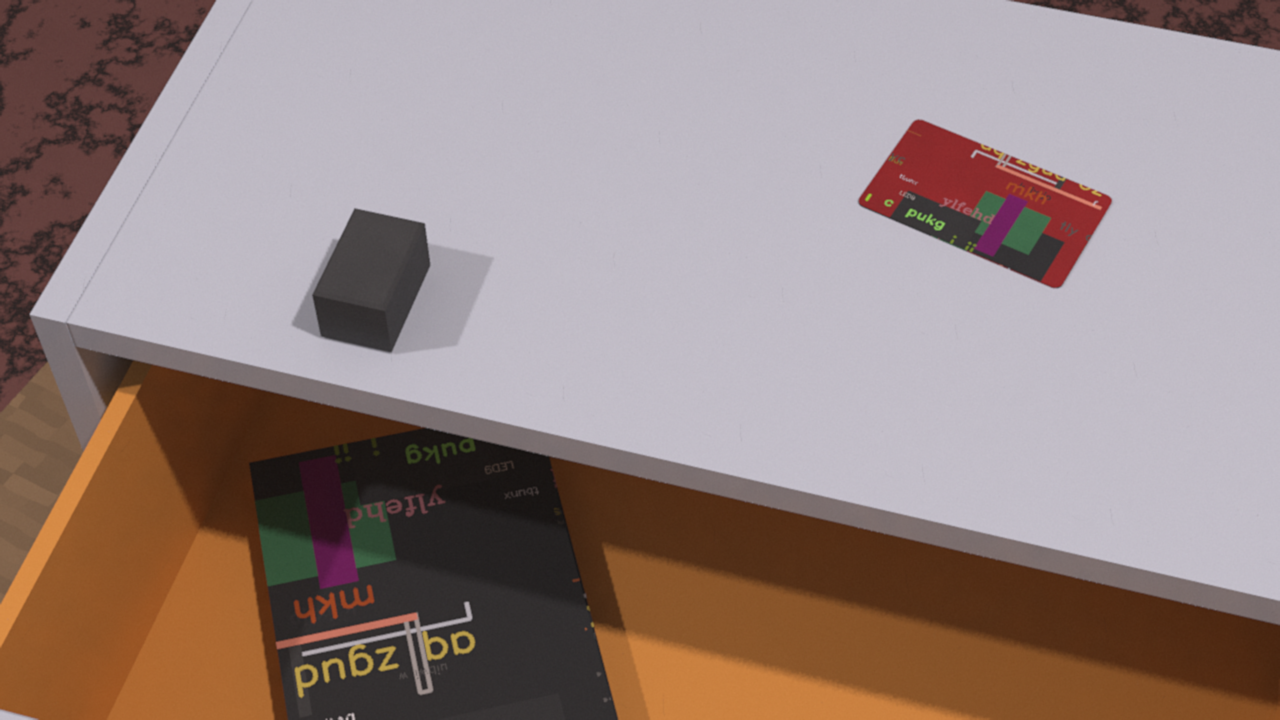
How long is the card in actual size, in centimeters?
8.5cm
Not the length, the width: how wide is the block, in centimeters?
3.5cm
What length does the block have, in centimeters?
4.9cm
